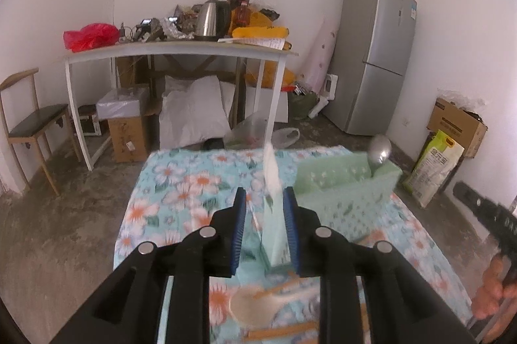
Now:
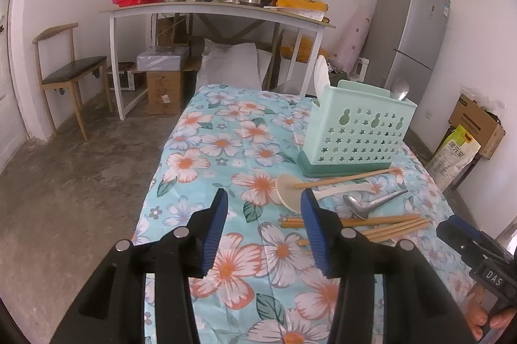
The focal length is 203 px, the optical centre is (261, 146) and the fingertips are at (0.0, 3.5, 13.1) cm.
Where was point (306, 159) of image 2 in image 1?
[267, 257]
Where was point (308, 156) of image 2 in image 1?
[268, 255]
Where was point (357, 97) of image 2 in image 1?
[323, 196]
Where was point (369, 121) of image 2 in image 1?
[340, 213]
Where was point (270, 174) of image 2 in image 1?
[225, 285]
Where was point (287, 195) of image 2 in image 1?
[244, 312]
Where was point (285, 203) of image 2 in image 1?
[243, 322]
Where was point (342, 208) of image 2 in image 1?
[310, 310]
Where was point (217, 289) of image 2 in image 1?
out of view
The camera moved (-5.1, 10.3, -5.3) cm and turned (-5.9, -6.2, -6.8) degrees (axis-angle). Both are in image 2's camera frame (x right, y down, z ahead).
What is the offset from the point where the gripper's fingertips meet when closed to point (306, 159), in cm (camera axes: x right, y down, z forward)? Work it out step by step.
In image 1: (267, 257)
Lens distortion: too large to triangulate
Estimated depth ~ 30.5 cm
Right of the camera ~ 6.9 cm
Down from the camera ~ 2.1 cm
Offset = (right, down, depth) - fingertips = (6.9, 2.1, 30.5) - (0.0, 3.5, 13.1) = (6.9, -1.4, 17.4) cm
Between the fingers? no
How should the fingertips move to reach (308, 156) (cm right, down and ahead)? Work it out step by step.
In image 1: (268, 255)
Lens distortion: too large to triangulate
Estimated depth ~ 30.0 cm
Right of the camera = (x - centre x) * depth / focal length = (308 - 261) * 30.0 / 203 = 6.9 cm
Down from the camera = (y - centre y) * depth / focal length = (156 - 146) * 30.0 / 203 = 1.5 cm
Offset = (right, down, depth) - fingertips = (6.9, 1.5, 30.0) - (0.0, 3.5, 13.1) = (6.9, -2.0, 16.9) cm
Between the fingers? no
